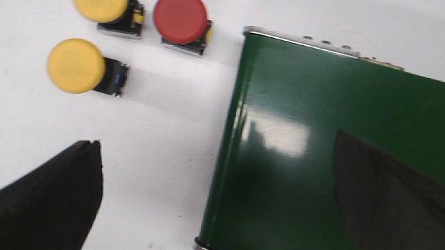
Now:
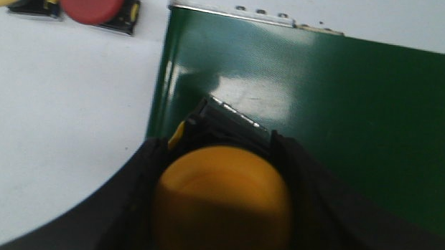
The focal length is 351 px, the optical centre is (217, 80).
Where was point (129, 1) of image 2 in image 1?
[207, 26]
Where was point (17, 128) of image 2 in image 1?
[91, 132]
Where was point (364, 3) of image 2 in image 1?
[416, 43]
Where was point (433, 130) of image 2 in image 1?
out of view
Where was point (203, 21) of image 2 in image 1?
[276, 48]
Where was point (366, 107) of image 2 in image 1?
[422, 139]
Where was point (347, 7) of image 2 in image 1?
[399, 45]
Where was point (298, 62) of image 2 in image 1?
[360, 92]
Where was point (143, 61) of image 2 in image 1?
[208, 81]
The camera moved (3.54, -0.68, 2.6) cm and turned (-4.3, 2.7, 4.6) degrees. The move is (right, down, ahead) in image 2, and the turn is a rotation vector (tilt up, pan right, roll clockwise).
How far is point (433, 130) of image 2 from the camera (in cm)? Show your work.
Same point in image 1: out of view, so can't triangulate
Depth by eye ≈ 22.6 cm
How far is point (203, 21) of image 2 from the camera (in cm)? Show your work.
Same point in image 1: (276, 48)
Lens distortion: small
Without the rotation = (276, 48) rotated by (4.3, -2.7, -4.6) degrees = (256, 18)
Parallax in x = 256 − 203 = 53 px
Pixels from centre = 256 − 217 = 39 px
Depth = (focal length × move right − pixels from centre × move ahead) ÷ parallax = (351 × 3.54 − 39 × 2.6) ÷ 53 = (1242.54 − 101.4) ÷ 53 = 1141.14 ÷ 53 = 21.5 cm
